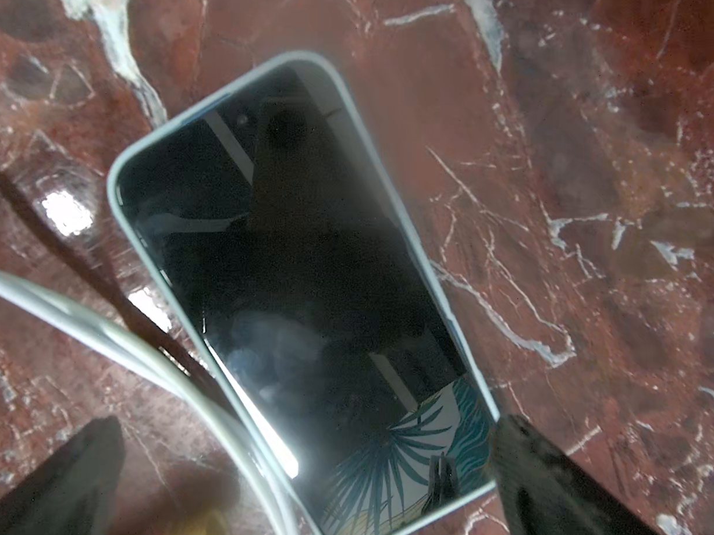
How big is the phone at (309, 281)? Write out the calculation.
Physical span ≈ 16.1 cm
Endpoints: (201, 102), (449, 510)
Apparent span = √((449 − 201)² + (510 − 102)²) = 477 px
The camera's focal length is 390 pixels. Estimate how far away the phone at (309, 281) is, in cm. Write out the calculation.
Depth = focal length × physical span ÷ apparent span = 390 × 16.1 ÷ 477 = 13.2 cm
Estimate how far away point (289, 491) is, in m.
0.137
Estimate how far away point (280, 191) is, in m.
0.124
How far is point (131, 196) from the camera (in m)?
0.121
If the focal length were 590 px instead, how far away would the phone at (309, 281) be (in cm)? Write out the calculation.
Depth = focal length × physical span ÷ apparent span = 590 × 16.1 ÷ 477 = 19.9 cm
